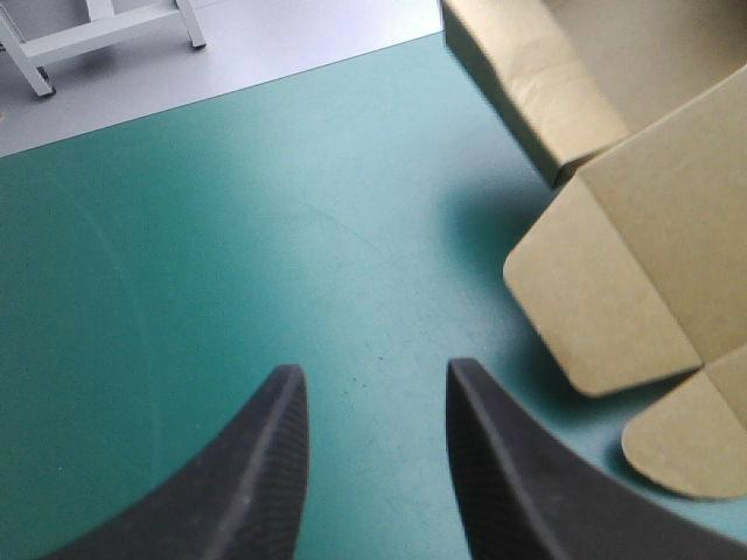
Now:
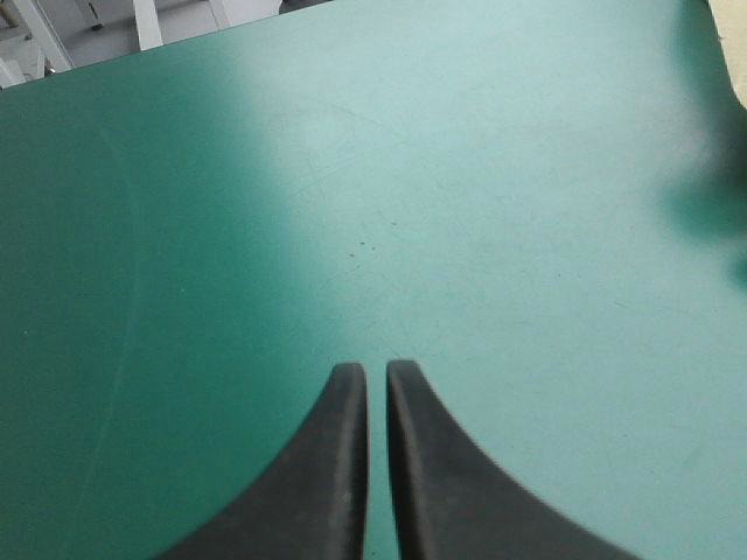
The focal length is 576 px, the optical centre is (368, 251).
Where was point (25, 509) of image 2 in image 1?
out of view
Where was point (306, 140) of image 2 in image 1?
[297, 254]
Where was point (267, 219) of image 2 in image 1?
[268, 350]
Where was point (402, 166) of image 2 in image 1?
[385, 290]
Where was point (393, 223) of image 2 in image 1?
[380, 358]
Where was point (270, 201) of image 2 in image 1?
[268, 327]
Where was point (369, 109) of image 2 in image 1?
[353, 218]
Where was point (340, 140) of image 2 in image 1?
[328, 256]
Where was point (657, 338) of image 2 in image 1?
hidden
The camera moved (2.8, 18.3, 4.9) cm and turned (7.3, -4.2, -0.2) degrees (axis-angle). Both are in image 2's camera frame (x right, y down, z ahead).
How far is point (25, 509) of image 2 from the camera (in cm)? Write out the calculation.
Same point in image 1: out of view, so can't triangulate
Depth by eye ~ 32.3 cm
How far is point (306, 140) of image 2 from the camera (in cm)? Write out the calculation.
Same point in image 1: (297, 254)
Lens distortion: small
Corrected for the turn = (297, 254) rotated by (-7.3, 4.2, 0.2) degrees = (339, 327)
Disparity in y = 327 - 140 = 187 px
Pixels from centre = 327 - 251 = 76 px
Depth = (focal length * move down - pixels from centre * move ahead) / disparity = (576 * 18.3 - 76 * 4.9) / 187 = (10540.8 - 372.4) / 187 = 10168.4 / 187 = 54.4 cm
